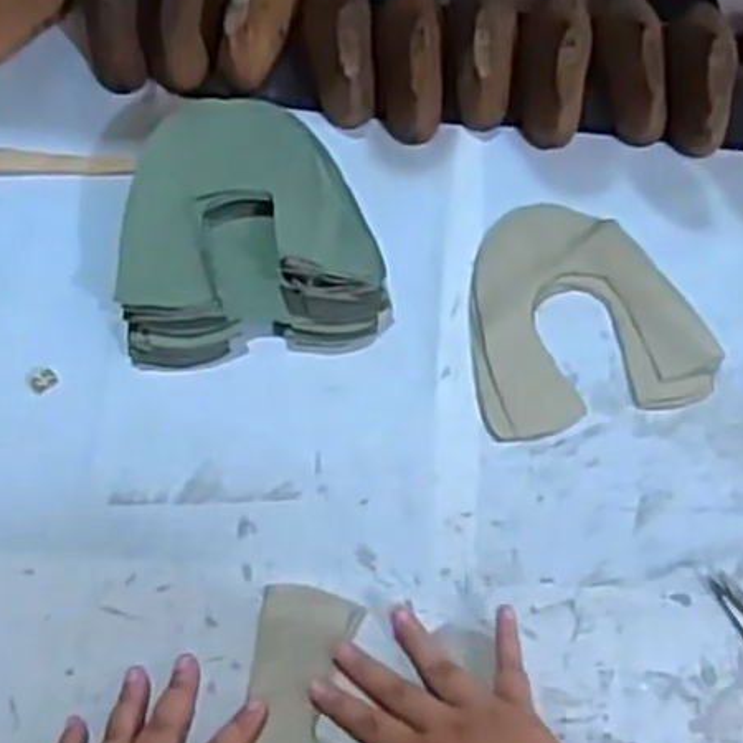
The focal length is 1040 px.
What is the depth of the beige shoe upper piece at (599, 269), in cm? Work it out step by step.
Endpoints: (471, 347), (722, 348)
Physical span ≈ 17.4 cm
Span in the image = √((722 - 471)² + (348 - 347)²) = 251 px
Depth = focal length × physical span / span in the image = 1040 × 17.4 / 251 = 72.1 cm
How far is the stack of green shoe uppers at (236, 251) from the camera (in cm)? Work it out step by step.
Endpoints: (116, 270), (386, 270)
Physical span ≈ 18.4 cm
Span in the image = 386 - 116 = 270 px
Depth = focal length × physical span / span in the image = 1040 × 18.4 / 270 = 70.9 cm
